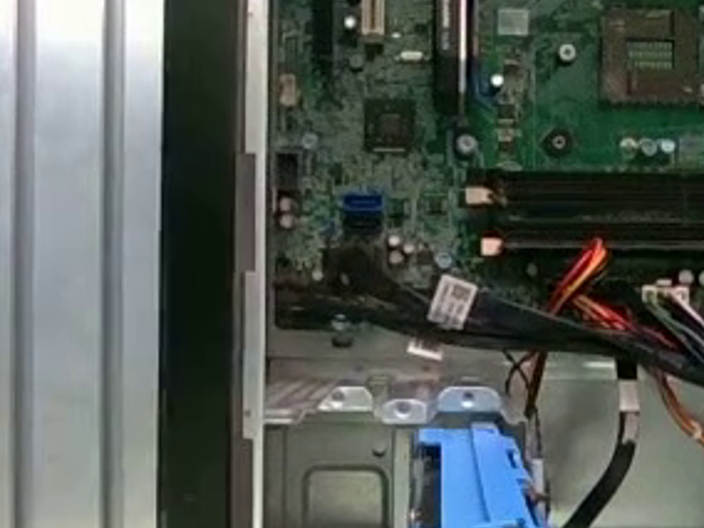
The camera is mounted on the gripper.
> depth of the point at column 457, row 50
34.7 cm.
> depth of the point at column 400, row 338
42.5 cm.
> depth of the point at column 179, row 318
26.0 cm.
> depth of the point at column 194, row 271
26.1 cm.
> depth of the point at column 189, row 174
26.2 cm.
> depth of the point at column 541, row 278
40.5 cm.
